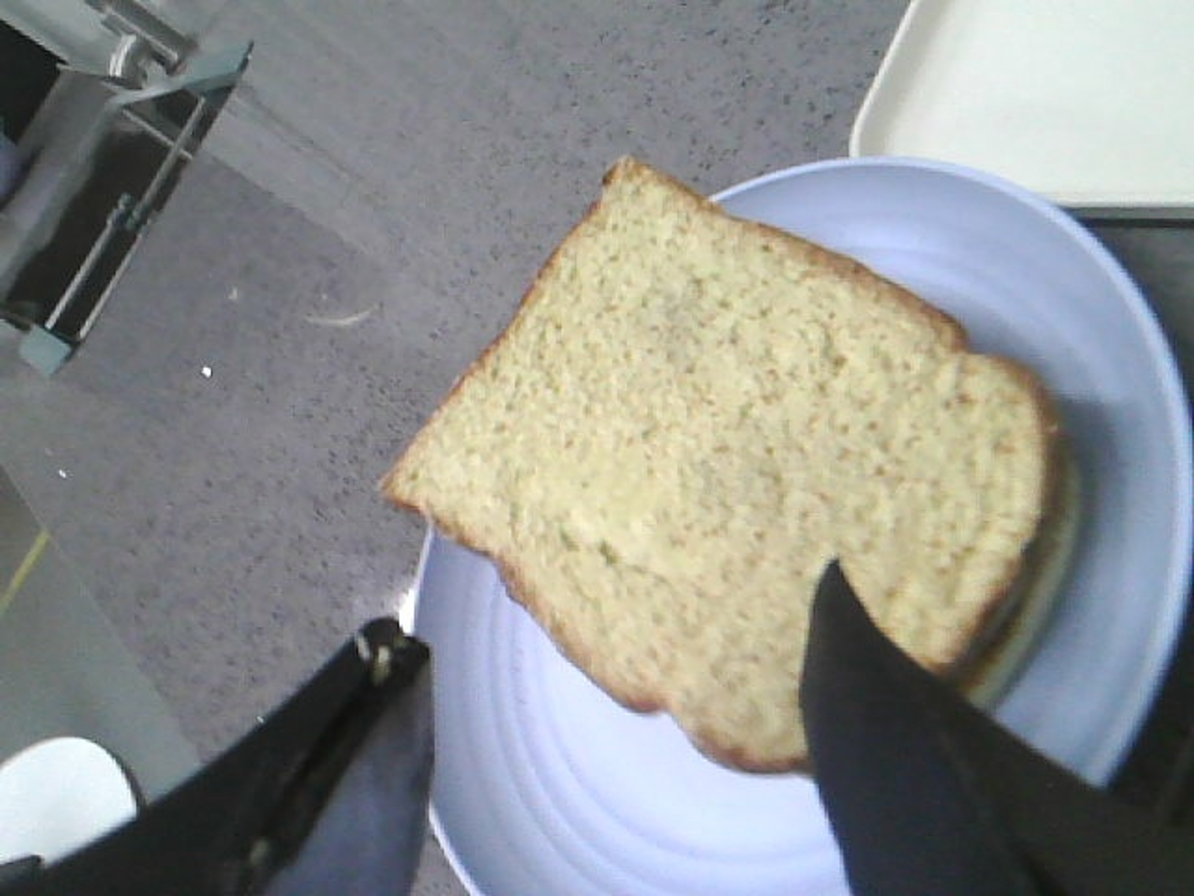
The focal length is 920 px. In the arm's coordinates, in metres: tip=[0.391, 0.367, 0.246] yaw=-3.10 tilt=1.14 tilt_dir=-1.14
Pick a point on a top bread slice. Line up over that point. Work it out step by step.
Top bread slice: at (711, 409)
Where the gripper would land: (997, 845)
Offset right in the image ≈ -0.019 m
Offset up in the image ≈ 0.090 m
Image right, in the arm's axes = (cos(yaw), sin(yaw)) = (cos(-3.10), sin(-3.10)) = (-0.999, -0.042)
Image up, in the arm's axes = (-sin(yaw), cos(yaw)) = (0.042, -0.999)
Move = offset right × image right + offset up × image up = -0.019 × (-0.999, -0.042) + 0.090 × (0.042, -0.999) = (0.023, -0.089) m
Target = tip + move = (0.391, 0.367) + (0.023, -0.089) = (0.414, 0.278) m
Length of the move = √(0.023² + (-0.089)²) = 0.092 m
Already lined up (within 0.02 m)? 0.092 ≥ 0.02, so no
